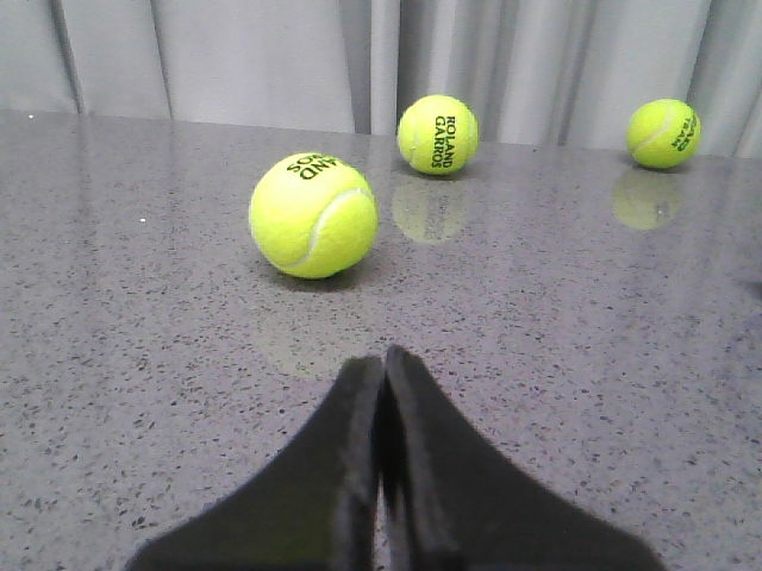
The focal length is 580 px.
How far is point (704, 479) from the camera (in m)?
0.208
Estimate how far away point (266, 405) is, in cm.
23.0
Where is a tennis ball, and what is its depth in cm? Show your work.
Pixel: (313, 213)
Endpoints: (256, 242), (369, 186)
Apparent size = √((369 − 256)² + (242 − 186)²) = 126 px
True size ≈ 6.6 cm
Distance = focal length × true size / apparent size = 580 × 6.6 / 126 = 30.4 cm
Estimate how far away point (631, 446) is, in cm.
22.2
